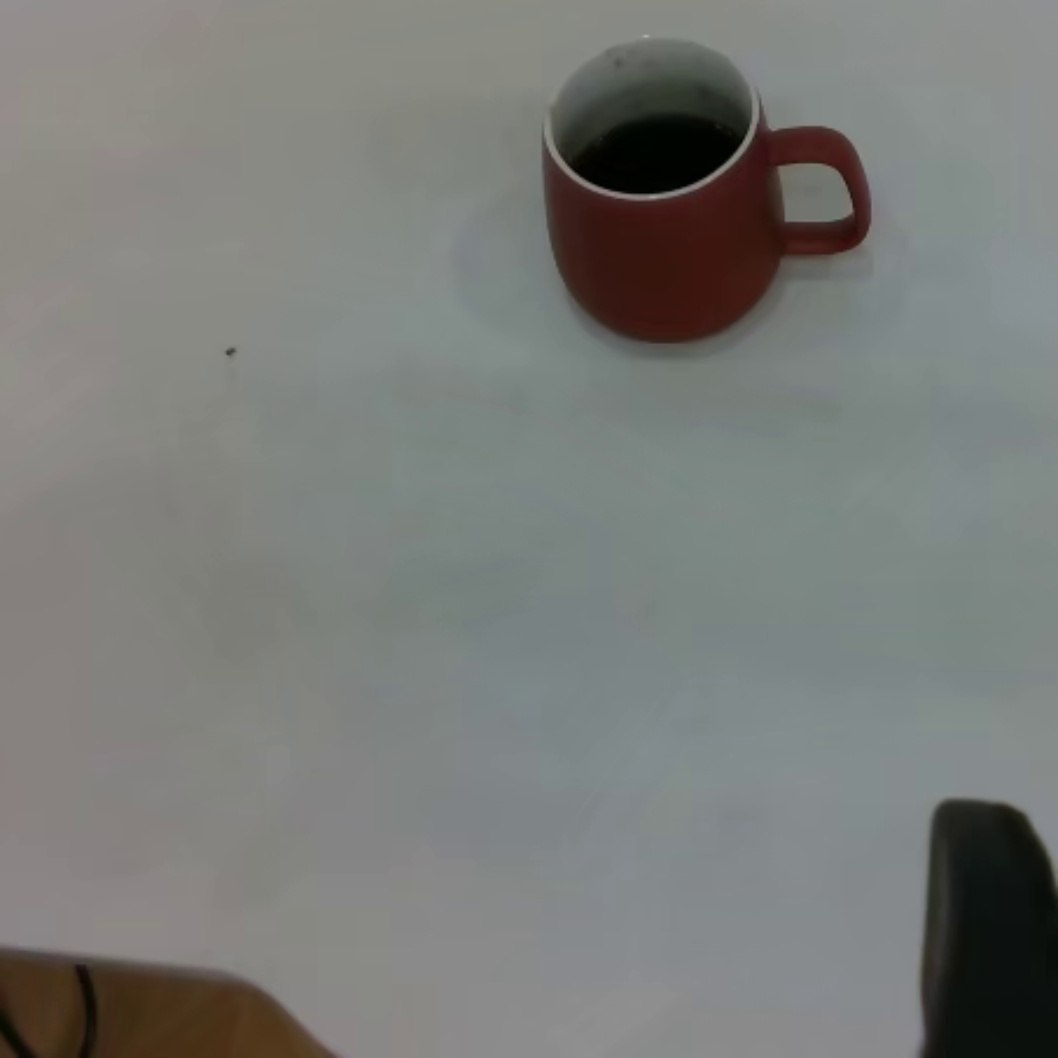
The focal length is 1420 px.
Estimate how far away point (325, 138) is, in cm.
63.6
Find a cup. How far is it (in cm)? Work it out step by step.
Location: (657, 227)
Endpoints: (606, 53), (760, 298)
Size in the image = √((760 - 606)² + (298 - 53)²) = 289 px
Actual size ≈ 11.1 cm
Distance = focal length × actual size / size in the image = 1420 × 11.1 / 289 = 54.5 cm
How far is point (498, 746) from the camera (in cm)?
49.8
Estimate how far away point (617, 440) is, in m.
0.554
